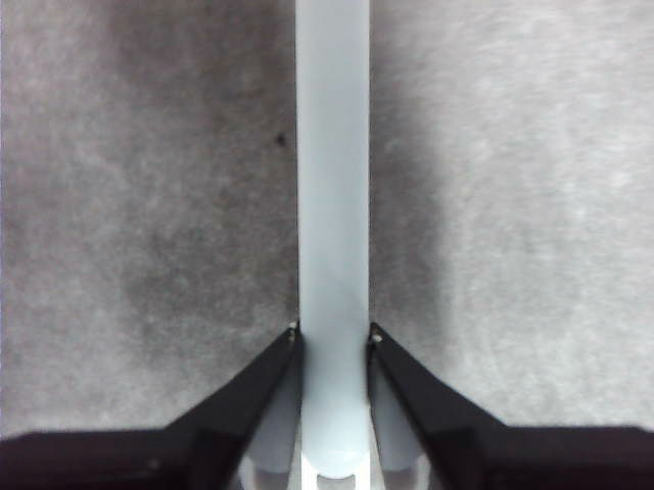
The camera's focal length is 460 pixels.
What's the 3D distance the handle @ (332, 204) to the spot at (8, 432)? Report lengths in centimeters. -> 11
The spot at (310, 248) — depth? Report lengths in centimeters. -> 11
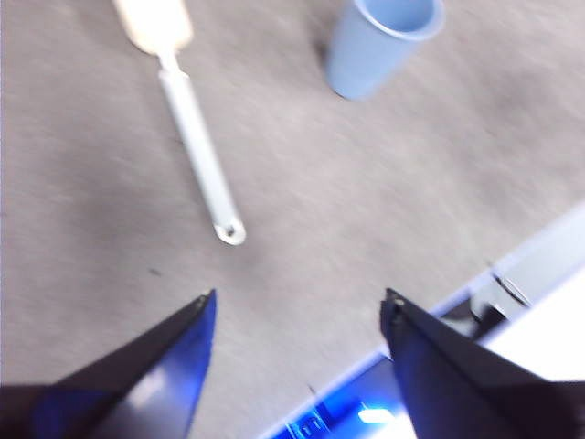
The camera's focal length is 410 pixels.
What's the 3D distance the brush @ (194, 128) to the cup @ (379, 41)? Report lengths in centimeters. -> 18
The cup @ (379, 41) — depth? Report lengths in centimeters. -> 36
